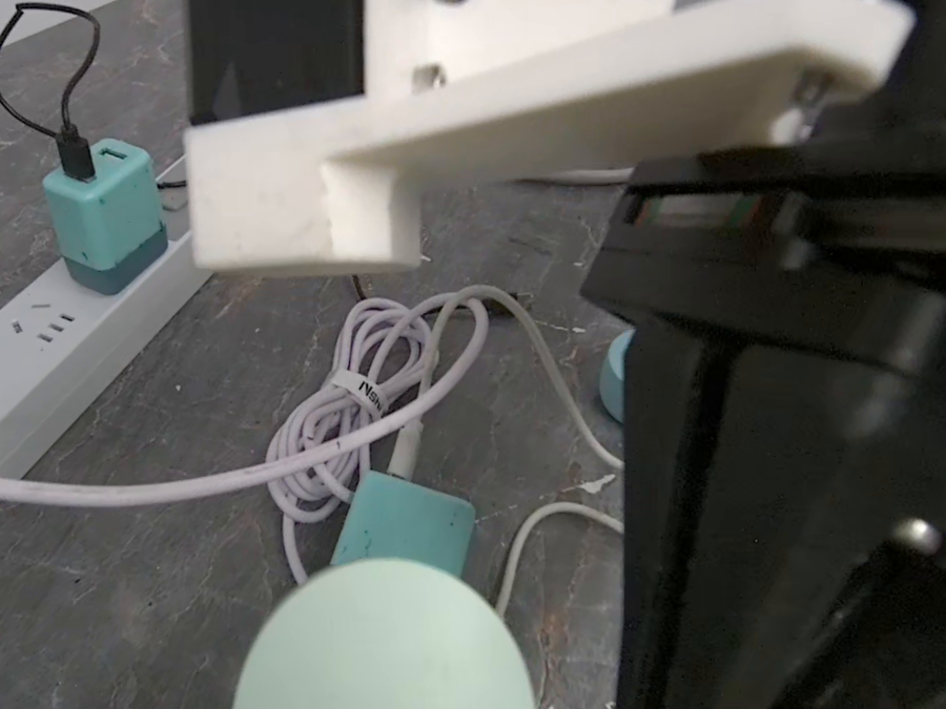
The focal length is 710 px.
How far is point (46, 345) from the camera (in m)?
0.285
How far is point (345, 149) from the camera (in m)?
0.107
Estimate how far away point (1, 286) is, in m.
0.354
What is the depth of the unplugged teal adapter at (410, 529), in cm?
23.3
